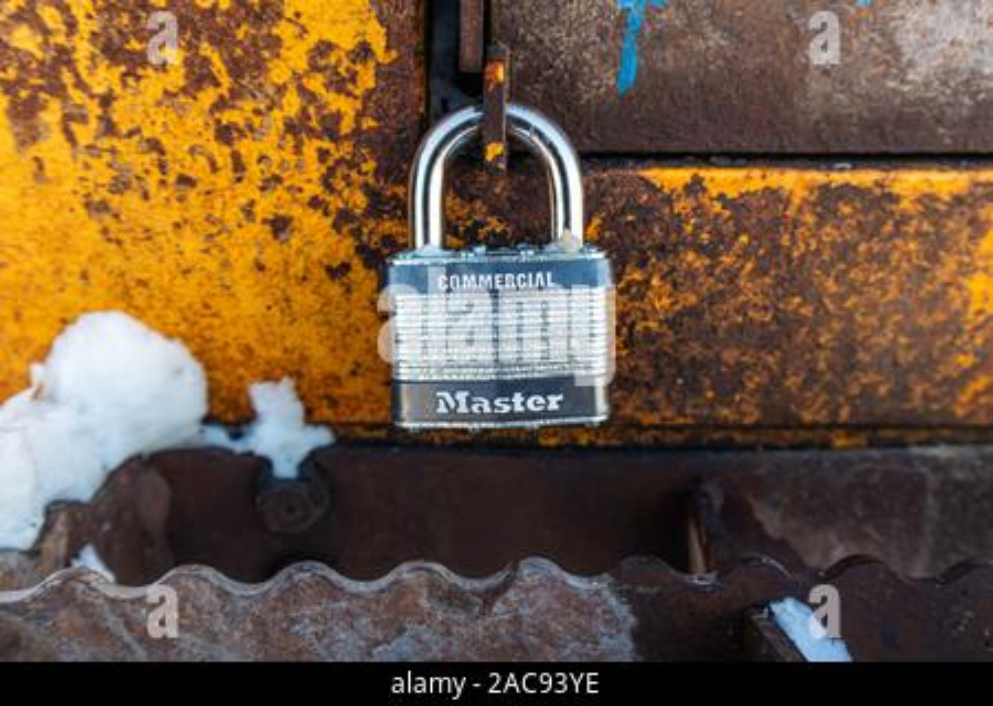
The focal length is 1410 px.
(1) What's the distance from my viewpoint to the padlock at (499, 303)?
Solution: about 32.3 centimeters
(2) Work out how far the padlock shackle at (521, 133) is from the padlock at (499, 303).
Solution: about 4.1 centimeters
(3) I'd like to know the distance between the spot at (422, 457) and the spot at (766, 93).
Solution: about 13.7 centimeters
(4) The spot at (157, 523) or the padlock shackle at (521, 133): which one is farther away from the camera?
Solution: the spot at (157, 523)
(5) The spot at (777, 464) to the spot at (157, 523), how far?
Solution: about 17.5 centimeters
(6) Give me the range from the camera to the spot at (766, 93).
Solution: about 35.5 centimeters
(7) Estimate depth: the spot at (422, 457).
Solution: about 39.7 centimeters
